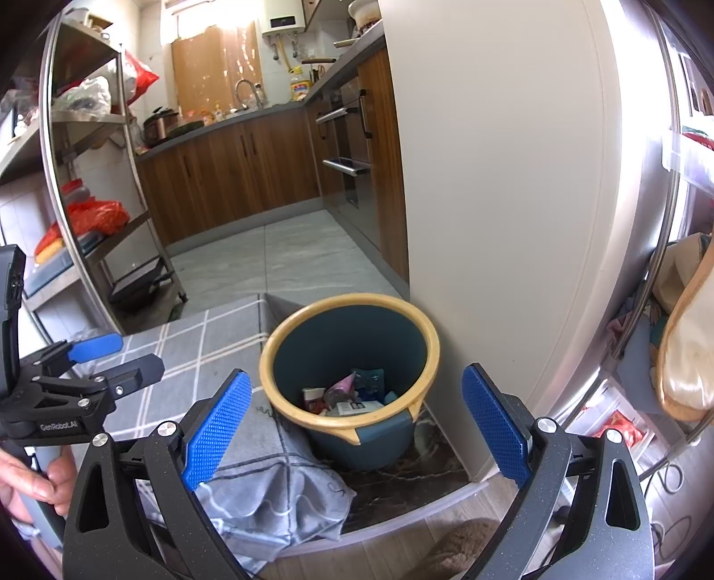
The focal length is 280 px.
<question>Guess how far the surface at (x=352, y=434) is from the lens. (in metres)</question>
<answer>0.272 m.</answer>
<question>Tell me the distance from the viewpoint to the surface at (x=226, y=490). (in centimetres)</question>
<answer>26.0 cm.</answer>
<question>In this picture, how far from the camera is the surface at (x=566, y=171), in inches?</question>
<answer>5.3 in.</answer>
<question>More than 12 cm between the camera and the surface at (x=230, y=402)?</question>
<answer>No.</answer>
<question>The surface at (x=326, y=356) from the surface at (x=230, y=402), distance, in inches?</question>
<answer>17.0 in.</answer>
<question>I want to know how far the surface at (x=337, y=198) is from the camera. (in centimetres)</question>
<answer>135.7 cm.</answer>
